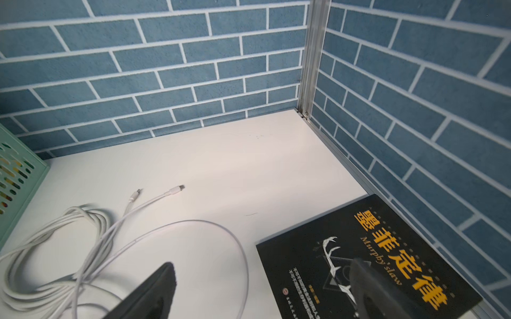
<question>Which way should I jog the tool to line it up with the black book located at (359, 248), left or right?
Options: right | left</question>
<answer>right</answer>
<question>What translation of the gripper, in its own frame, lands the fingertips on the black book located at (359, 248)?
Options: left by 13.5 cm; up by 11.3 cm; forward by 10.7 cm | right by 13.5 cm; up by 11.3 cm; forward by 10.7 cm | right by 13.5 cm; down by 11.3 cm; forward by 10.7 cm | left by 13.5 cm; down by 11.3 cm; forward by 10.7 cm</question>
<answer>right by 13.5 cm; down by 11.3 cm; forward by 10.7 cm</answer>
